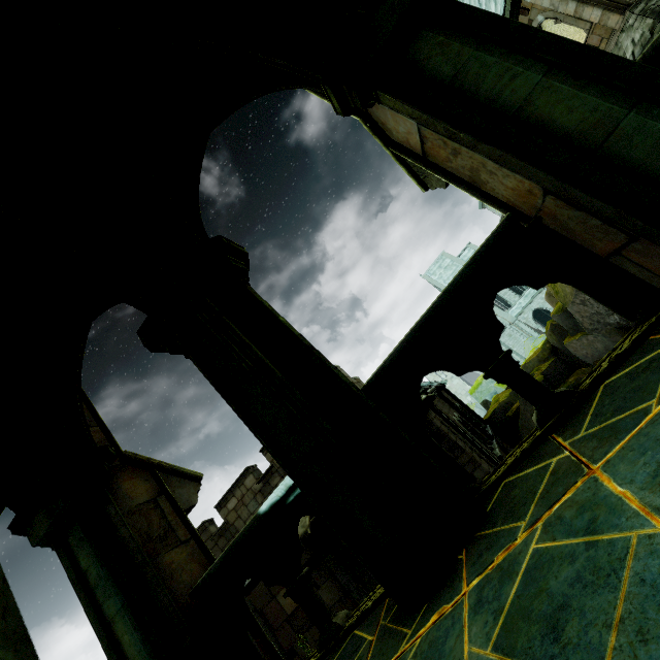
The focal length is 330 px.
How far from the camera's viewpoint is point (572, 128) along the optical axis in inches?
89.7

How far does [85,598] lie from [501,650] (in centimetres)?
435

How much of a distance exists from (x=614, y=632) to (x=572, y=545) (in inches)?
18.3

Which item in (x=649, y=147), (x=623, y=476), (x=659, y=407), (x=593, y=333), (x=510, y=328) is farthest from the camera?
(x=510, y=328)

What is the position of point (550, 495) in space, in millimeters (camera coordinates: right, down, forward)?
(1215, 913, 1821)

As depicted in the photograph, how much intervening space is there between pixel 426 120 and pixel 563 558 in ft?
10.0

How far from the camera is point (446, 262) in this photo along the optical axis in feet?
178

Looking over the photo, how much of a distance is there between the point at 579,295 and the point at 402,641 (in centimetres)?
1564

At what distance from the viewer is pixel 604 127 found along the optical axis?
221 cm

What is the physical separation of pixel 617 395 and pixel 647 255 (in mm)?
1164

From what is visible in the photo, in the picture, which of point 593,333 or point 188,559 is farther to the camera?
point 593,333

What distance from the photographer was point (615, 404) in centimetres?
199

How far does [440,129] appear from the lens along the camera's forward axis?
2750 mm

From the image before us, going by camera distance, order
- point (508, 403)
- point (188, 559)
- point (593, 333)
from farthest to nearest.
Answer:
point (508, 403) → point (593, 333) → point (188, 559)

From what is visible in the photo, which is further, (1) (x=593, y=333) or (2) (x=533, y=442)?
(1) (x=593, y=333)

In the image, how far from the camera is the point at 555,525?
1.59m

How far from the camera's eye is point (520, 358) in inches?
1890

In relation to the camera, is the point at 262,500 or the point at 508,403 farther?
the point at 508,403

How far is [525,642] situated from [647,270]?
277 cm

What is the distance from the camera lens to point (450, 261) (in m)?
53.8

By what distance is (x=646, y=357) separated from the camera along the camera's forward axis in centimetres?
212

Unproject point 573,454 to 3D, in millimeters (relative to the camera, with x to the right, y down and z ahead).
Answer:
(1448, 738, 1959)

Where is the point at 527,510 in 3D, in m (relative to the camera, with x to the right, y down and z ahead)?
(1.14, 1.04, 1.90)
